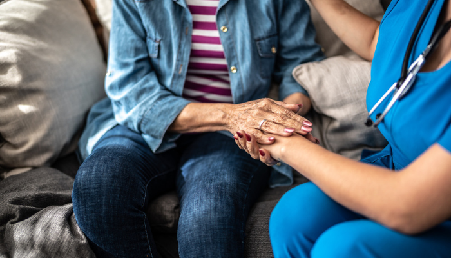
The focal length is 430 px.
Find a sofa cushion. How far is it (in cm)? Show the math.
Position in the image: (340, 104)
Endpoints: (325, 60), (359, 158)
Span in the image = √((359 - 325)² + (158 - 60)²) = 104 px
Real span ≈ 24.0 cm
Distance = focal length × real span / span in the image = 430 × 24.0 / 104 = 99.2 cm
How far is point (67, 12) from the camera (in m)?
1.130
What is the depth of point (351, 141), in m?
0.995
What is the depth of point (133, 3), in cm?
96.8
